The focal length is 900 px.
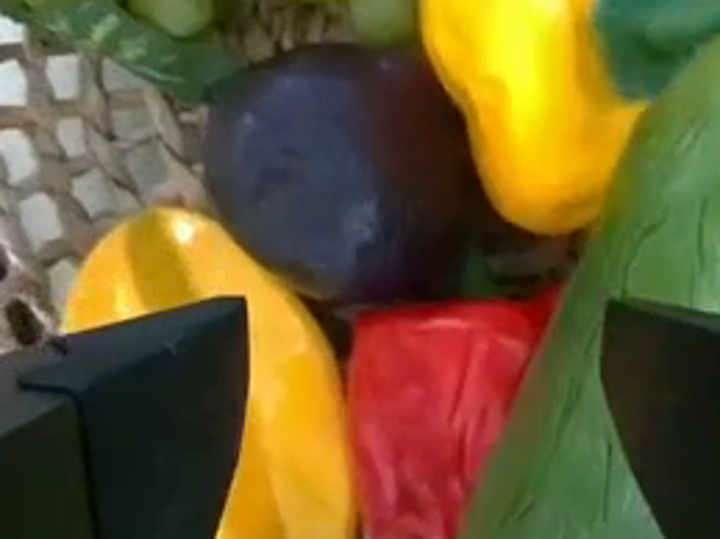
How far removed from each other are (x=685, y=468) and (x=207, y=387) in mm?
55

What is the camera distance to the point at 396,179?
182 millimetres

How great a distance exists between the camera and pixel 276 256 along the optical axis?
0.188 m

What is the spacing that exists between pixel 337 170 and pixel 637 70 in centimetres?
6.1

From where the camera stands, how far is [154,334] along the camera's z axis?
87mm

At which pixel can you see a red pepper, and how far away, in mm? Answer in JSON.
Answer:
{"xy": [432, 426], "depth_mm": 177}

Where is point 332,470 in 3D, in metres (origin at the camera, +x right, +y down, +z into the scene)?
(-0.006, 0.041, 0.190)

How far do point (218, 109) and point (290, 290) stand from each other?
42 millimetres

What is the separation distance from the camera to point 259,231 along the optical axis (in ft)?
0.616

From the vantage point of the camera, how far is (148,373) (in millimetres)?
79

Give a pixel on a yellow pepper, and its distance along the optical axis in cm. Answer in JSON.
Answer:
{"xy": [599, 9], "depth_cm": 16.6}

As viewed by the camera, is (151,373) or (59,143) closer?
(151,373)

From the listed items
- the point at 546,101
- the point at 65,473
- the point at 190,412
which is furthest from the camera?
the point at 546,101

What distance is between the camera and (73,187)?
227 millimetres

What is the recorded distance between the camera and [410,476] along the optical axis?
0.179 m

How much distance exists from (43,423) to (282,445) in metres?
0.130

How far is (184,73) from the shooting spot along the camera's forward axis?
0.211m

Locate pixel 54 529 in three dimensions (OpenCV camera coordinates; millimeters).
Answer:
(-21, 18, 62)

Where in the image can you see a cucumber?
[710,204]

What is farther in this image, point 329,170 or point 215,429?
point 329,170
